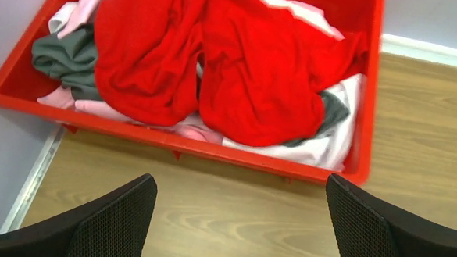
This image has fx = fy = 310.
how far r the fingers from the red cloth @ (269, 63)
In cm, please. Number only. 25.2
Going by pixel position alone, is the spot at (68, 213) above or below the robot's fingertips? below
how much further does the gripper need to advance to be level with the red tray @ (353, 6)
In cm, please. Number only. 34.9
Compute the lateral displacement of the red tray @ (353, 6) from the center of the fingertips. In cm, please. right: 15.2
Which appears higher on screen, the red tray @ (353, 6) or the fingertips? the red tray @ (353, 6)
